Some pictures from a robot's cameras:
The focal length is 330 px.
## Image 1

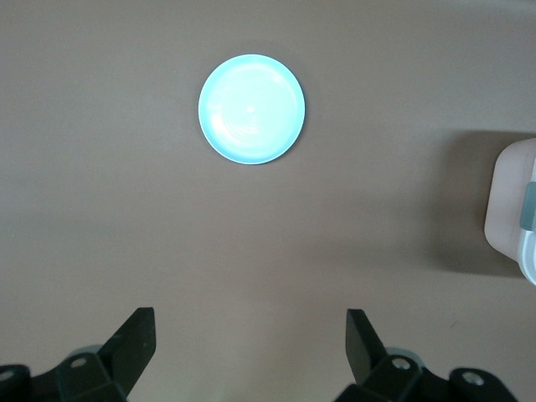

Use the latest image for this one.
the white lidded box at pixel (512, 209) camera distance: 48.4cm
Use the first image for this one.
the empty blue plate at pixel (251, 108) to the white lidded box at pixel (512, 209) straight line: 44.4cm
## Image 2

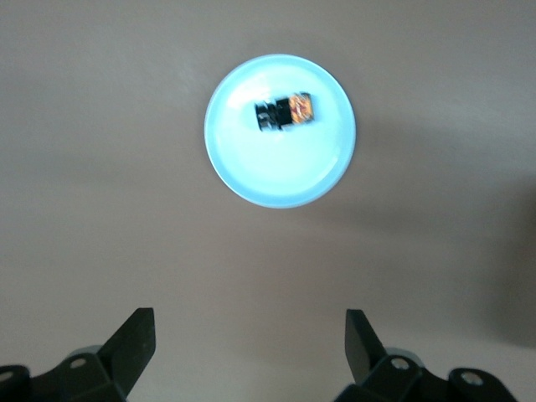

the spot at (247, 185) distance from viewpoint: 43.3cm
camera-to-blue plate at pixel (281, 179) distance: 43.1cm
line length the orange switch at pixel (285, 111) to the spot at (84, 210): 32.3cm
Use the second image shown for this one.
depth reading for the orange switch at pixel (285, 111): 38.2cm
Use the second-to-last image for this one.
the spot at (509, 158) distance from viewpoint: 51.7cm
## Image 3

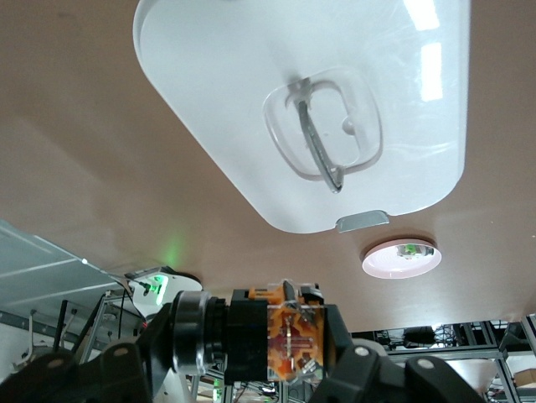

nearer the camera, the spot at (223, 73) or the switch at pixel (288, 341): the switch at pixel (288, 341)
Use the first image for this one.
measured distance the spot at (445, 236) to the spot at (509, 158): 16.4cm
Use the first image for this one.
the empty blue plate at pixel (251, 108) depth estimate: 57.2cm
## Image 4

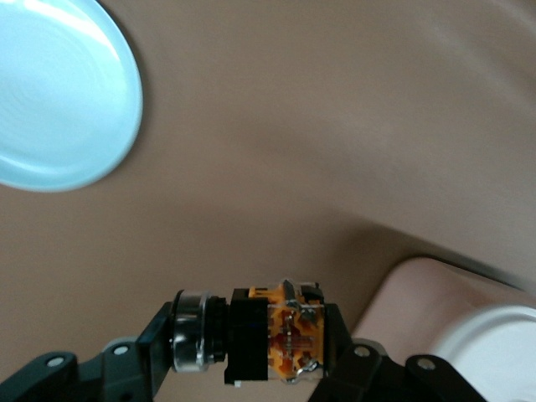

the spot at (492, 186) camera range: 40.0cm
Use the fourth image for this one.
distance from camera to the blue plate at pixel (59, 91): 28.7cm
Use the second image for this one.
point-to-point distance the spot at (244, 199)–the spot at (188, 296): 17.9cm
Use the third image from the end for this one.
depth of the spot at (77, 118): 43.1cm
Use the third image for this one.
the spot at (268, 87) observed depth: 26.2cm
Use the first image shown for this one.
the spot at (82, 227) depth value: 63.0cm
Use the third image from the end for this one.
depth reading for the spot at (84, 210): 46.9cm
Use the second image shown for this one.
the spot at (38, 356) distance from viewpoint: 55.3cm
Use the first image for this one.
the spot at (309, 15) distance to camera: 54.8cm
